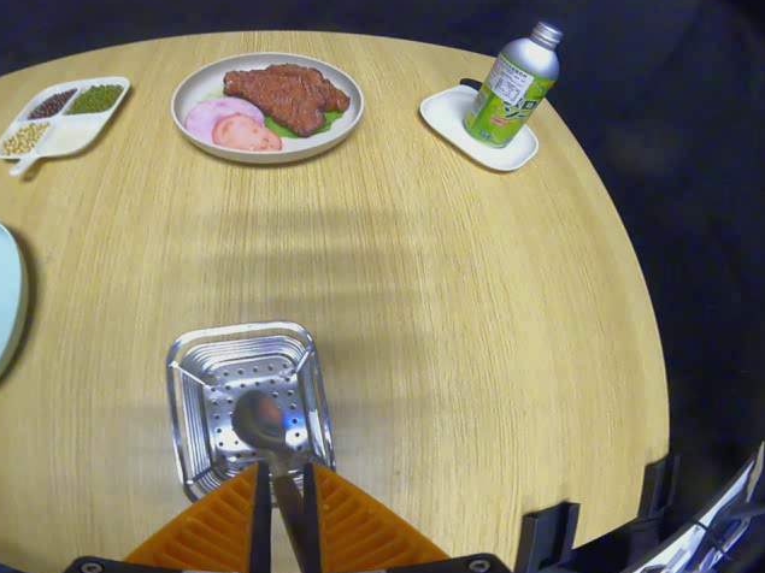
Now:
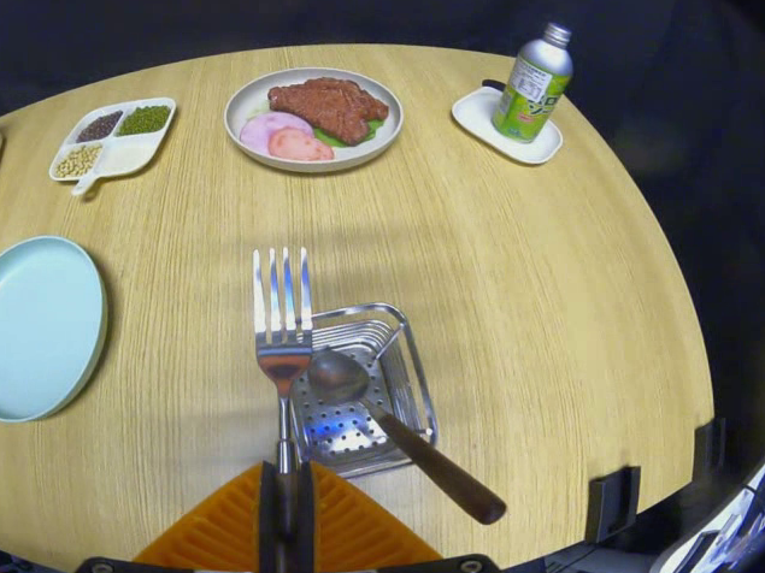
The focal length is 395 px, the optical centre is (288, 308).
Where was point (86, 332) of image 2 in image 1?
[6, 319]
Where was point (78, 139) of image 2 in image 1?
[29, 116]
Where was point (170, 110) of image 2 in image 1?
[122, 89]
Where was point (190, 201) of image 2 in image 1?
[125, 187]
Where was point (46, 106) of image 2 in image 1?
[9, 81]
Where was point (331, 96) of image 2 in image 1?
[289, 84]
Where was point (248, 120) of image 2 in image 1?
[198, 105]
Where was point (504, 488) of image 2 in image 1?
[427, 520]
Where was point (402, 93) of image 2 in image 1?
[370, 86]
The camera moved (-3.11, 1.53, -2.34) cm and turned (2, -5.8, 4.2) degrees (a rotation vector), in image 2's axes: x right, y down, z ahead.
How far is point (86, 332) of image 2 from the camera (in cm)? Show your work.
In image 1: (6, 319)
Lens distortion: too large to triangulate
Estimated depth: about 33.3 cm
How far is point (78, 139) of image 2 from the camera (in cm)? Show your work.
In image 1: (29, 116)
Lens distortion: too large to triangulate
Estimated depth: about 45.4 cm
